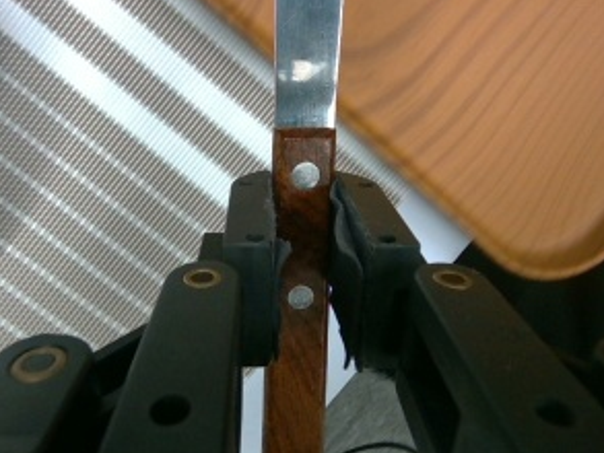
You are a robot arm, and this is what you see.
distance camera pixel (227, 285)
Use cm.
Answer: 7.2
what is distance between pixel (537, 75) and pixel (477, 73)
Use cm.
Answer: 2.4
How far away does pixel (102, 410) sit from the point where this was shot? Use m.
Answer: 0.062
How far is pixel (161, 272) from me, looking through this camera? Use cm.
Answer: 16.9
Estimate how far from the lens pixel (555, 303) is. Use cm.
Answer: 18.6
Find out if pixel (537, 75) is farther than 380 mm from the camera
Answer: no
